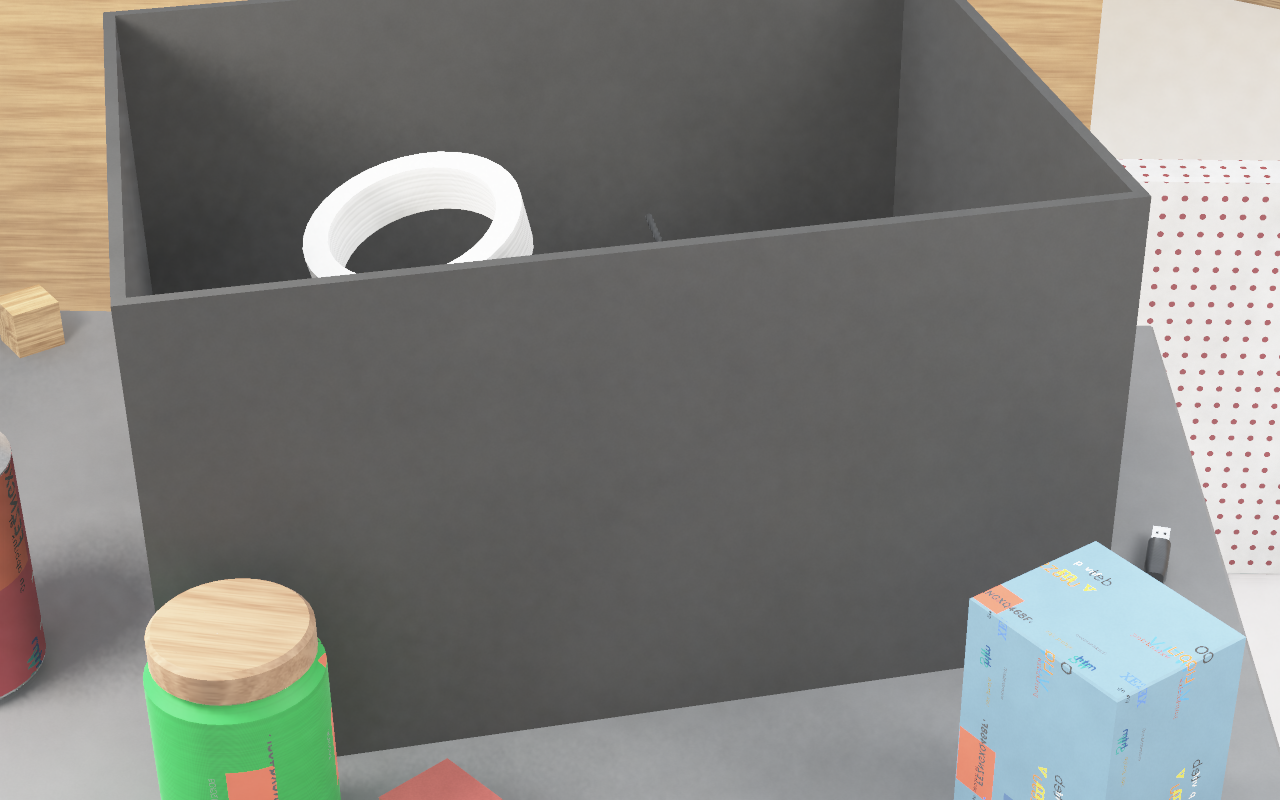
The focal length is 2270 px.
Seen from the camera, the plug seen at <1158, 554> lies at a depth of 104.4 cm.
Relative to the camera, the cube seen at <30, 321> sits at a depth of 123.0 cm.
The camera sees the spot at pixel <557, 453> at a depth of 89.2 cm.
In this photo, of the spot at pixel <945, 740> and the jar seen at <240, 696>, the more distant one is the spot at pixel <945, 740>.
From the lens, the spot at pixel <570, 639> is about 93.9 cm away.
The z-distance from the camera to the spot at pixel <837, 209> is 120.3 cm.
